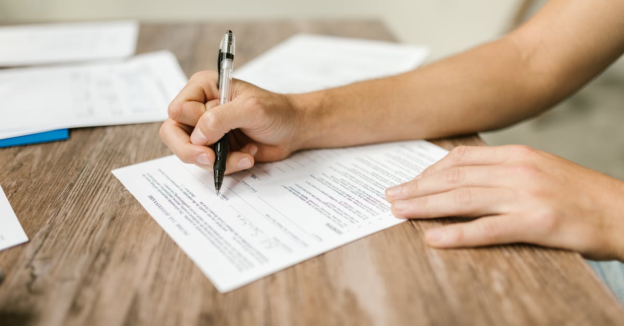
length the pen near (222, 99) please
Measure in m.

It's about 0.140 m long.

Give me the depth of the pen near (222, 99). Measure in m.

Roughly 0.488 m.

